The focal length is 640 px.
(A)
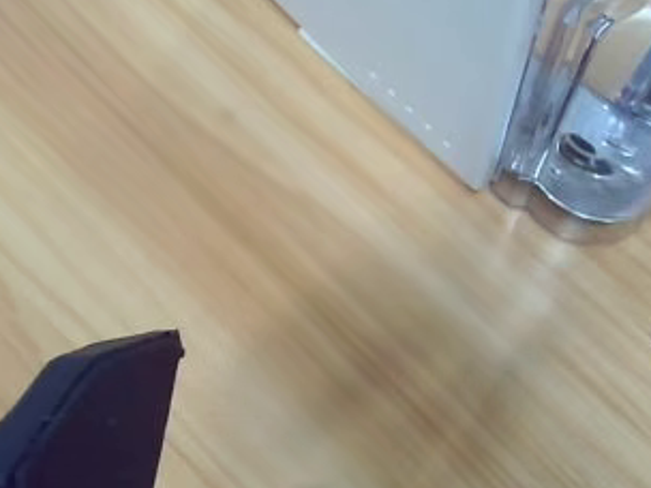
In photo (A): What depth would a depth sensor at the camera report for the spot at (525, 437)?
About 26.0 cm.
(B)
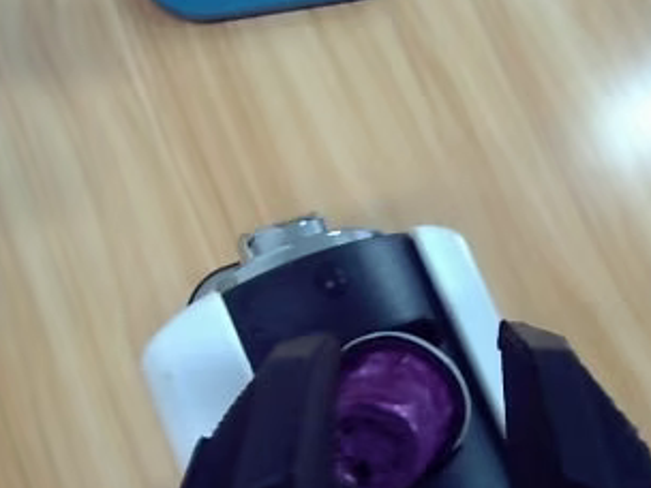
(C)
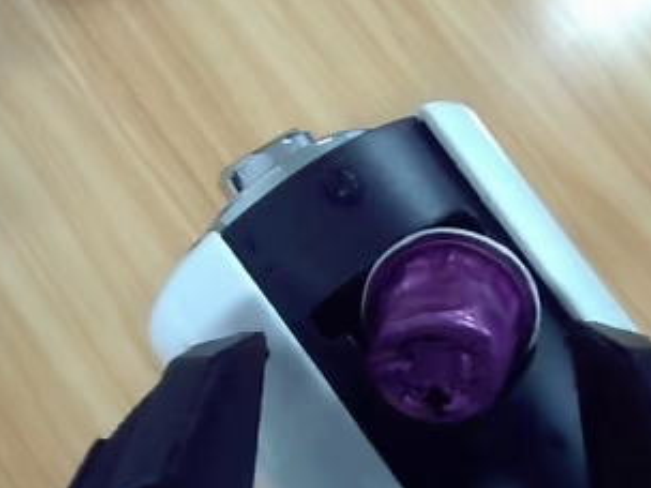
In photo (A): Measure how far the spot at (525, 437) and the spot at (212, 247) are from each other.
About 16.8 cm.
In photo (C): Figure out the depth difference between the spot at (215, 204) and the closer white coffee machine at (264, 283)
About 23.3 cm.
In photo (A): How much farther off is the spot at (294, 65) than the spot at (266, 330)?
About 5.1 cm.
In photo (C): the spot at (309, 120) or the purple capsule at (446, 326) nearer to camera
The purple capsule at (446, 326).
